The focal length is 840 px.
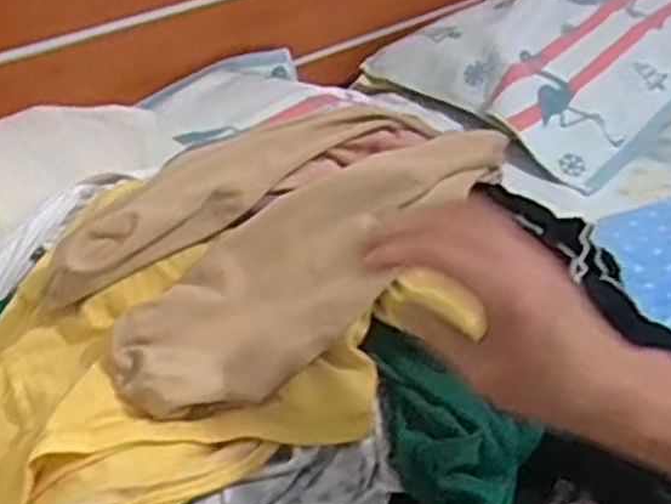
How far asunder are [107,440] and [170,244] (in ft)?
0.49

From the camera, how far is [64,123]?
0.86 meters

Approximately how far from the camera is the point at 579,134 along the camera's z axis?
131.4 cm

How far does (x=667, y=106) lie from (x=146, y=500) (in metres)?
1.16

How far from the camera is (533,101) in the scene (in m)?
1.36

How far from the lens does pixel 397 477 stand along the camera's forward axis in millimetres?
551

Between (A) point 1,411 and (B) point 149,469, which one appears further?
(A) point 1,411

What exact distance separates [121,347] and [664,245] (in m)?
0.76

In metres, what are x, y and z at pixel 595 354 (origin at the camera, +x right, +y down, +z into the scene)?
(0.126, 0.050, 0.424)

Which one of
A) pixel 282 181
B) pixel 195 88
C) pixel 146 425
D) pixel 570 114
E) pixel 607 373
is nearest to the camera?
pixel 607 373

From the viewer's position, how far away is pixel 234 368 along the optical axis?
51.4 centimetres

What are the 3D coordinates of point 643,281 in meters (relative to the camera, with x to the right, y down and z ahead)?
(0.353, 0.033, 1.003)

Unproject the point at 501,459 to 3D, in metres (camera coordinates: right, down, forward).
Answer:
(0.102, 0.129, 0.533)

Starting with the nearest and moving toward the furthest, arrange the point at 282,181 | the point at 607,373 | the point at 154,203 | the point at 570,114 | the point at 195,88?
the point at 607,373 < the point at 154,203 < the point at 282,181 < the point at 195,88 < the point at 570,114

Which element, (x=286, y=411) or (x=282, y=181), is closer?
(x=286, y=411)

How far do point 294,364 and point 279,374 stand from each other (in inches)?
0.50

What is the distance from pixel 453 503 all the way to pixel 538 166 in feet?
2.70

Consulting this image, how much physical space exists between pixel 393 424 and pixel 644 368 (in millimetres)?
180

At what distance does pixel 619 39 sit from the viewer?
1456 mm

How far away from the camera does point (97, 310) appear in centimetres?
54.4

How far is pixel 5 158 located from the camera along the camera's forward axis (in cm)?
75.0

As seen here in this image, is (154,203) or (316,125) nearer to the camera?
(154,203)

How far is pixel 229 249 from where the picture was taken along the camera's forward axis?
0.56 metres
